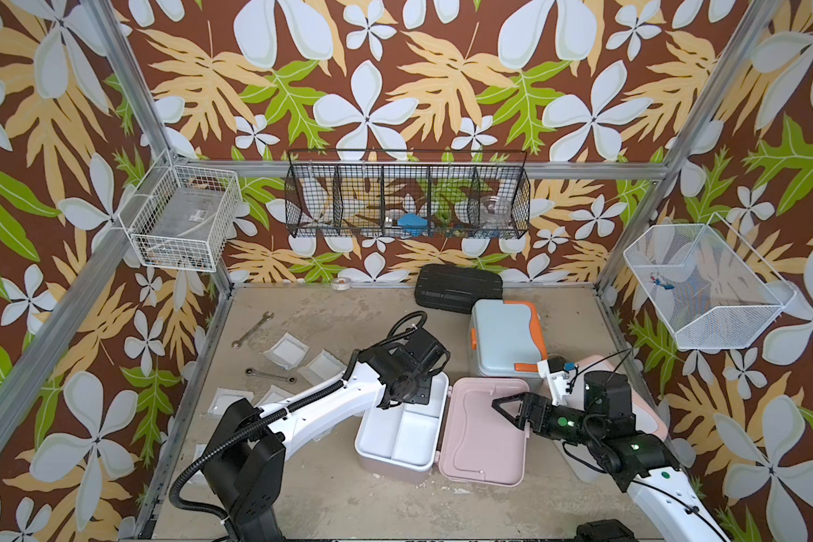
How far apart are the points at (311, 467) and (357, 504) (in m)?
0.13
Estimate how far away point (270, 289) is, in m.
1.26
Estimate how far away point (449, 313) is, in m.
1.14
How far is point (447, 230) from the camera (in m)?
0.97
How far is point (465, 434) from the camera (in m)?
0.80
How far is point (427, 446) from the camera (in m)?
0.79
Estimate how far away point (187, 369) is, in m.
1.06
